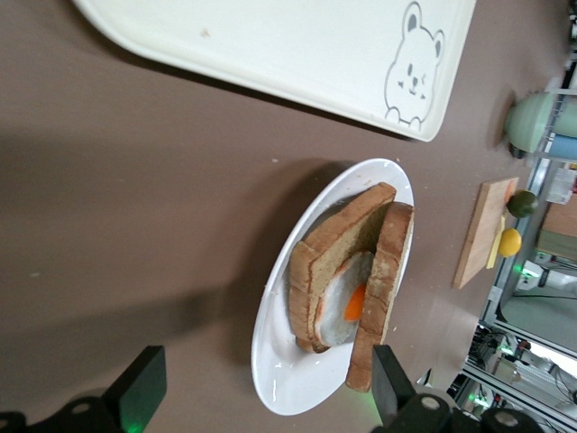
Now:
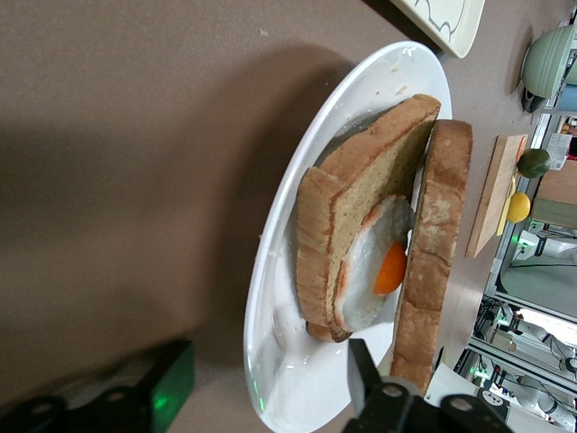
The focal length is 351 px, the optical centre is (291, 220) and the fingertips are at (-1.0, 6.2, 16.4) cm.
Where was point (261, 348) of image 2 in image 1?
[264, 351]
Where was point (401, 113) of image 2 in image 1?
[366, 199]
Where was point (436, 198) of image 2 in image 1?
[381, 261]
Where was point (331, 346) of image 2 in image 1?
[313, 356]
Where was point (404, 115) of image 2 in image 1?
[367, 200]
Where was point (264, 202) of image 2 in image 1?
[269, 261]
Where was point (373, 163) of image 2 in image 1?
[341, 237]
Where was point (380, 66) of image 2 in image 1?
[348, 176]
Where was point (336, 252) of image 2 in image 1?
[315, 291]
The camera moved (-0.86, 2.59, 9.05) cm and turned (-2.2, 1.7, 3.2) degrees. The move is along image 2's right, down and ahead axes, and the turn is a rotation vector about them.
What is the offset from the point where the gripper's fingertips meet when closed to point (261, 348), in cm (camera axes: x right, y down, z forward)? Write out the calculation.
Match in image 1: (264, 351)
Lens distortion: small, but the shift is too small to rely on once the turn is undone
Depth by eye ≈ 14.7 cm
Right of the camera = (x − centre x) × depth ÷ focal length = (261 − 291) × 14.7 ÷ 351 = -1.3 cm
Down from the camera = (y − centre y) × depth ÷ focal length = (348 − 220) × 14.7 ÷ 351 = 5.4 cm
From the fingertips = (right, down, depth) − fingertips = (-1.3, 5.4, 14.7) − (-1.0, 6.2, 16.4) = (-0.3, -0.8, -1.7) cm
If I closed now, would that point be between the fingertips? yes
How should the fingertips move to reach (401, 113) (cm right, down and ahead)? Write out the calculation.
Match in image 1: (366, 199)
Lens distortion: small
Corrected for the turn = (366, 199) rotated by (2.2, -1.7, -3.2) degrees = (354, 182)
Parallax in y = 182 − 113 = 69 px
Pixels from centre = 182 − 220 = -38 px
Depth = (focal length × move down − pixels from centre × move ahead) ÷ parallax = (351 × 2.59 − (-38) × 9.05) ÷ 69 = (909.09 − (-343.9)) ÷ 69 = 1252.99 ÷ 69 = 18.2 cm
Right of the camera = (x − centre x) × depth ÷ focal length = (401 − 291) × 18.2 ÷ 351 = 5.7 cm
Down from the camera = (y − centre y) × depth ÷ focal length = (113 − 220) × 18.2 ÷ 351 = -5.5 cm
From the fingertips = (right, down, depth) − fingertips = (5.7, -5.5, 18.2) − (-1.0, 6.2, 16.4) = (6.7, -11.7, 1.8) cm
If I closed now, would that point be between the fingertips? no
